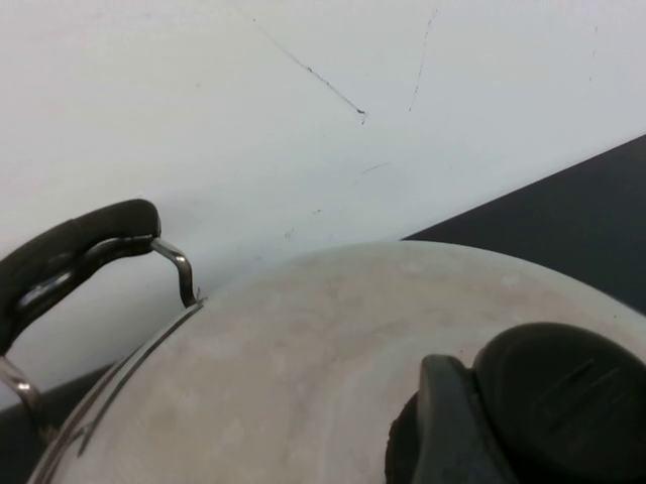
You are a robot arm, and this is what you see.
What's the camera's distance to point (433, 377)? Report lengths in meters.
Roughly 0.101 m
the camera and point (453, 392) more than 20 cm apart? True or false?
False
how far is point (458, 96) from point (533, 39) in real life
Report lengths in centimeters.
Roughly 6.4 cm
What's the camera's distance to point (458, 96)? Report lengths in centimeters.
Roughly 39.6 cm
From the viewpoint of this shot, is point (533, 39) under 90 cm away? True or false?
True
